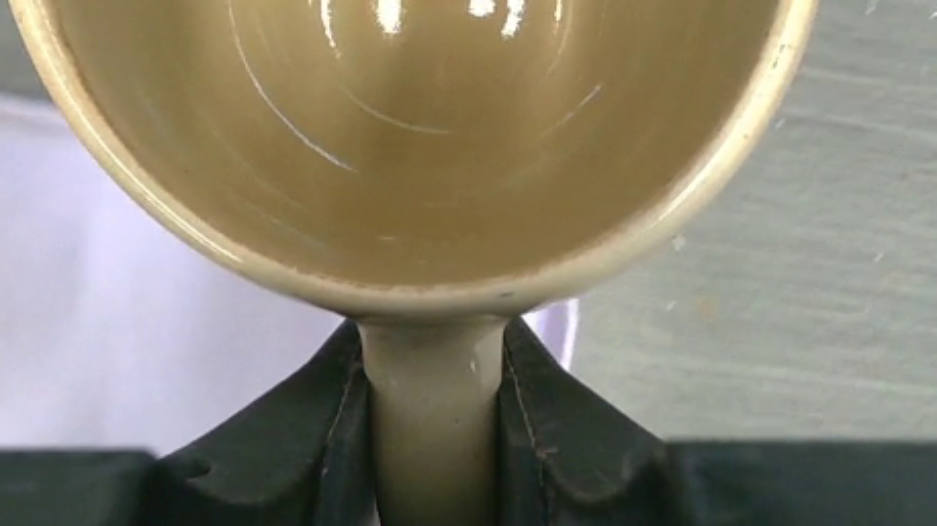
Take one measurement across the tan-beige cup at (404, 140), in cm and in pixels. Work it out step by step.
Actual span ≈ 7.1 cm
Opposite edges: (82, 140), (753, 140)
Apparent span = 753 − 82 = 671 px
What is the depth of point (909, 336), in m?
0.265
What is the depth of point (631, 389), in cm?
25.0
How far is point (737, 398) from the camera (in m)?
0.255
